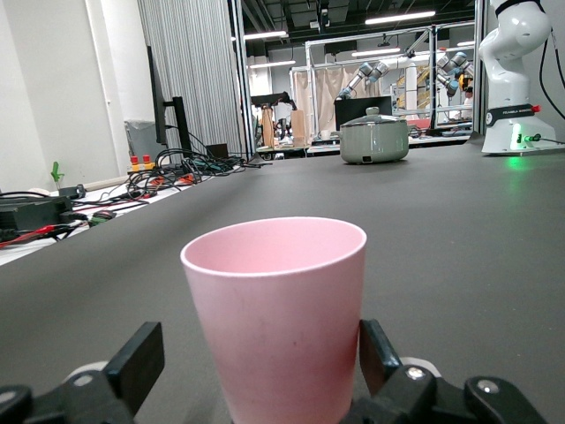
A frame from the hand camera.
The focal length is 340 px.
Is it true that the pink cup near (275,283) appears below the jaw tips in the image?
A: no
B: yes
A
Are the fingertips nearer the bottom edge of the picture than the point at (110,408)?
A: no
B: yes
A
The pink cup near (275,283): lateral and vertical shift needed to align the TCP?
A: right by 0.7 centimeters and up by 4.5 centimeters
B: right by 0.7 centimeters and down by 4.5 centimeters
A
